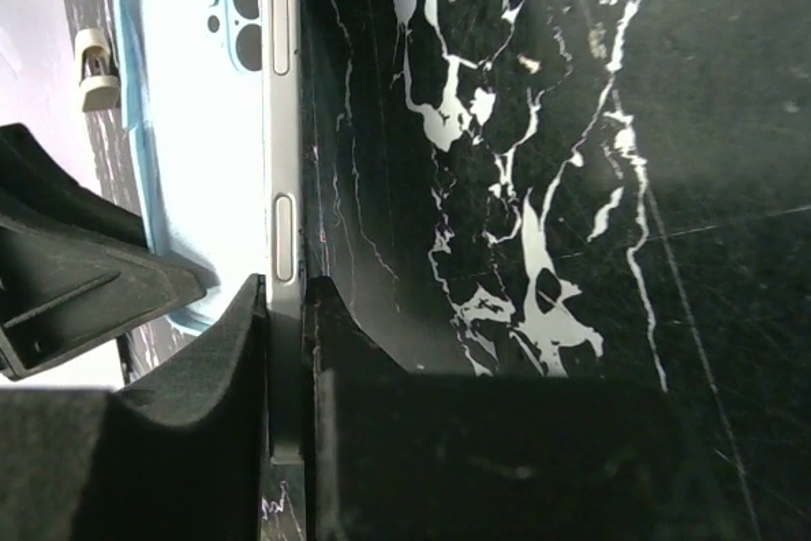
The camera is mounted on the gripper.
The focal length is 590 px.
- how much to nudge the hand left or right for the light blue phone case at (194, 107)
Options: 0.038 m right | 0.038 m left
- 0.038 m left
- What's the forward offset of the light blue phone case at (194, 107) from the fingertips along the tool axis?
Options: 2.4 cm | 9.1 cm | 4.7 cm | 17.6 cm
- 9.1 cm
